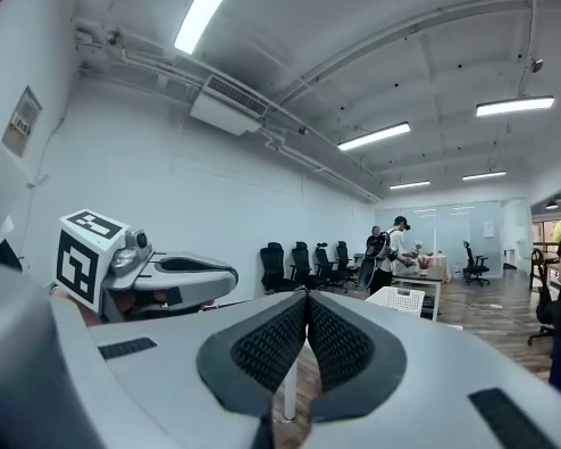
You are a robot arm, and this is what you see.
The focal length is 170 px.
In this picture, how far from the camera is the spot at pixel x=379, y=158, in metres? roughly 4.27 m
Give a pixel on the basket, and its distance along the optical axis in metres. x=405, y=298, 0.80 m
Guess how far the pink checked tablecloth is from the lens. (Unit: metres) I don't see a pink checked tablecloth.
